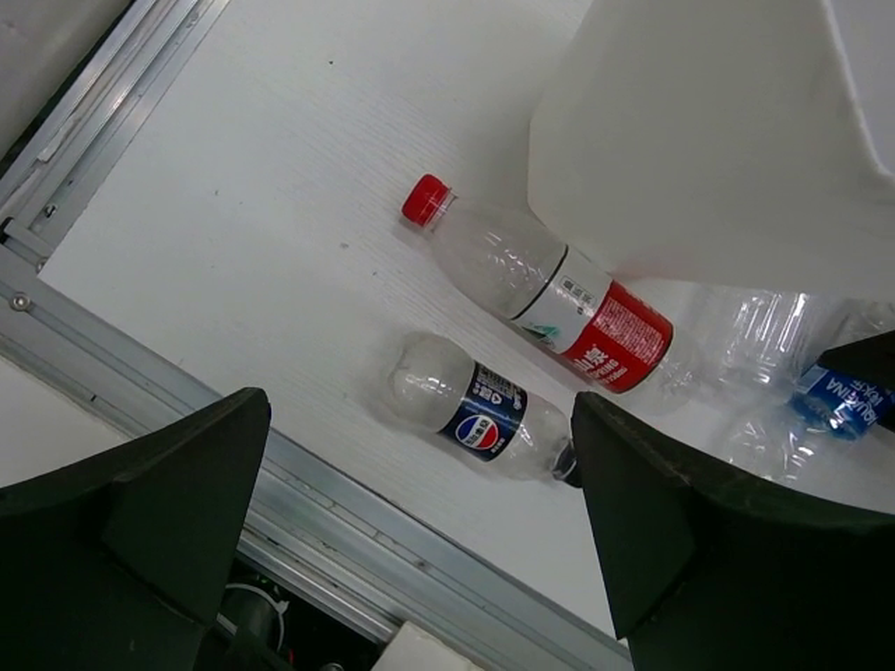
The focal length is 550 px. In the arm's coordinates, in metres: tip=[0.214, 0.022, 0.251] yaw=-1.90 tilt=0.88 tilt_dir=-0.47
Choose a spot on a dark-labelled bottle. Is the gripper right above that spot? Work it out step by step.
Dark-labelled bottle: at (483, 417)
Where the gripper would land: (375, 358)
Error right in the image: about 0.064 m
Error up in the image: about -0.034 m
Image right, in the arm's axes = (cos(yaw), sin(yaw)) = (cos(-1.90), sin(-1.90)) = (-0.323, -0.946)
Image up, in the arm's axes = (-sin(yaw), cos(yaw)) = (0.946, -0.323)
Move = error right * image right + error up * image up = 0.064 * (-0.323, -0.946) + (-0.034) * (0.946, -0.323) = (-0.053, -0.050) m
Target = tip + move = (0.214, 0.022) + (-0.053, -0.050) = (0.161, -0.028) m
Length of the move = sqrt((-0.053)^2 + (-0.050)^2) = 0.073 m
Lined up (within 0.02 m)? 0.073 >= 0.02, so no
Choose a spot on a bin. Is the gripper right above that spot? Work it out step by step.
Bin: at (698, 140)
Where the gripper would land: (375, 358)
Error right in the image: about 0.088 m
Error up in the image: about 0.079 m
Image right, in the arm's axes = (cos(yaw), sin(yaw)) = (cos(-1.90), sin(-1.90)) = (-0.323, -0.946)
Image up, in the arm's axes = (-sin(yaw), cos(yaw)) = (0.946, -0.323)
Move = error right * image right + error up * image up = 0.088 * (-0.323, -0.946) + 0.079 * (0.946, -0.323) = (0.046, -0.109) m
Target = tip + move = (0.214, 0.022) + (0.046, -0.109) = (0.260, -0.087) m
Length of the move = sqrt(0.046^2 + (-0.109)^2) = 0.118 m
Lined up (within 0.02 m)? 0.118 >= 0.02, so no
